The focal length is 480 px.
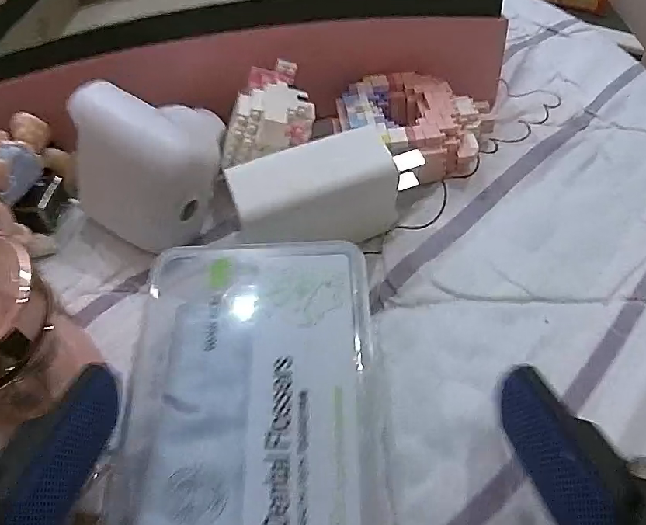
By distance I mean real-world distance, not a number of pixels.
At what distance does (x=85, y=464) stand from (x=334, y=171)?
102mm

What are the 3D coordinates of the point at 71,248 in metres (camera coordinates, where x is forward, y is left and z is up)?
(0.170, 0.099, 0.005)

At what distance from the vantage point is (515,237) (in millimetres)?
160

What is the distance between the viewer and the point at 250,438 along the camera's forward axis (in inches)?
3.73

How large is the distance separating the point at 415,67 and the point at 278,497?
173 mm

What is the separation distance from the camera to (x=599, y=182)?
175 mm

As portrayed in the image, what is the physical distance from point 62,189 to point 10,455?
143mm

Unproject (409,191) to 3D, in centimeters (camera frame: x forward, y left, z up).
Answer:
(17.7, -3.3, 2.6)

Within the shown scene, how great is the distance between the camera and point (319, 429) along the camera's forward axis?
9.5cm

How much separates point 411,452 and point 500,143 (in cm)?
13.5

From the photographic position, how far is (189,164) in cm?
14.5

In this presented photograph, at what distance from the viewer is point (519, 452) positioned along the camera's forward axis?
100 mm

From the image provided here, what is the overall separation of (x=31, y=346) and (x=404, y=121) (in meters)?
0.16

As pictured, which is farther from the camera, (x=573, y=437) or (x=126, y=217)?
(x=126, y=217)

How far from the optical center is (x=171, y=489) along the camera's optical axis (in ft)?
0.29

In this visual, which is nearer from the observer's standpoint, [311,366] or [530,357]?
[311,366]

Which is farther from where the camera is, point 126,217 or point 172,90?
point 172,90

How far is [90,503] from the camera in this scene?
107mm

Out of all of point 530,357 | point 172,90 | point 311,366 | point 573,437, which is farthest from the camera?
point 172,90

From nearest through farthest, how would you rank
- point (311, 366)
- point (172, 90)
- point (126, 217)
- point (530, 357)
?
point (311, 366)
point (530, 357)
point (126, 217)
point (172, 90)

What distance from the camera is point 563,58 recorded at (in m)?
0.23

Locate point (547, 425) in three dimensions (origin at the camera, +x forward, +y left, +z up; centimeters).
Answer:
(8.8, -4.7, -3.4)

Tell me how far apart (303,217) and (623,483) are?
107 mm
